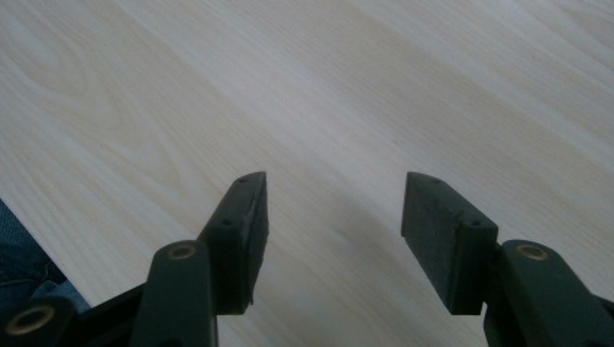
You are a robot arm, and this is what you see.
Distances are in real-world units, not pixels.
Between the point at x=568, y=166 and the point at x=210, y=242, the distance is 15.8 cm.
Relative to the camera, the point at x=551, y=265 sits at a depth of 6.2 cm.
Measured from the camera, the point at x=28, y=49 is 17.2 cm away.
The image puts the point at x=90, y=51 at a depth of 16.9 cm.
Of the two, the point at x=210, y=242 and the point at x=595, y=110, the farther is the point at x=595, y=110.
